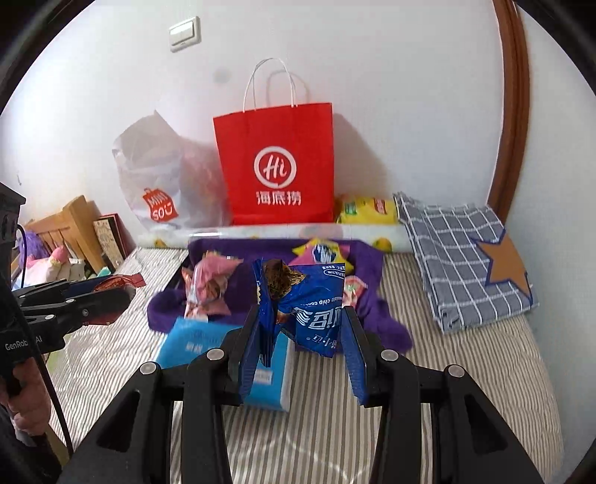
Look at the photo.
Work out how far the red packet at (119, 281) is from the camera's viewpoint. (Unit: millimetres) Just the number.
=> 129
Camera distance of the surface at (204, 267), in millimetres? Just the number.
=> 298
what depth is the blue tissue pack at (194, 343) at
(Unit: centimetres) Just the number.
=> 22.6
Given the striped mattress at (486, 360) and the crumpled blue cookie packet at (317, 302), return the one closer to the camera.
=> crumpled blue cookie packet
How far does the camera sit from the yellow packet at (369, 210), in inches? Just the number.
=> 19.0
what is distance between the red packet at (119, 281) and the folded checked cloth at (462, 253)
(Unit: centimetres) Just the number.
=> 49.8
